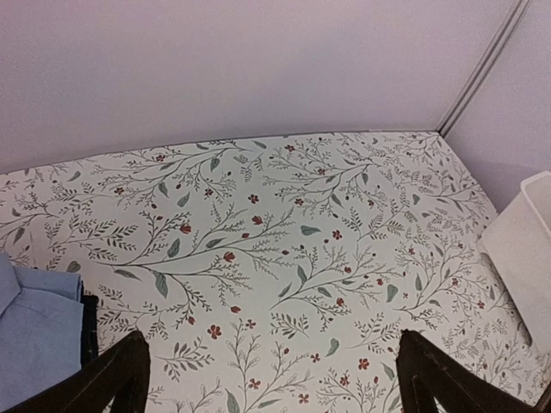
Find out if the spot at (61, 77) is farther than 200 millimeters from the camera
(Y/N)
Y

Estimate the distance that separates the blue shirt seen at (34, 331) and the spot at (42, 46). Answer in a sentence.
I get 352 millimeters.

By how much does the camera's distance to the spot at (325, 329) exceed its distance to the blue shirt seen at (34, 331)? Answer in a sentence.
That's about 160 millimeters.

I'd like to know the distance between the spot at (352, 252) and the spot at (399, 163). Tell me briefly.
About 279 millimeters.

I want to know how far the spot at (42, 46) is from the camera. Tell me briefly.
Close to 272 millimeters.

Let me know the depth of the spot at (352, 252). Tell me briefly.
Estimated at 437 millimeters.

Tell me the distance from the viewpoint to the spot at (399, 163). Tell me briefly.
Roughly 602 millimeters.

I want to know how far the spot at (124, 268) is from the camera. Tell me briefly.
346 millimeters from the camera.

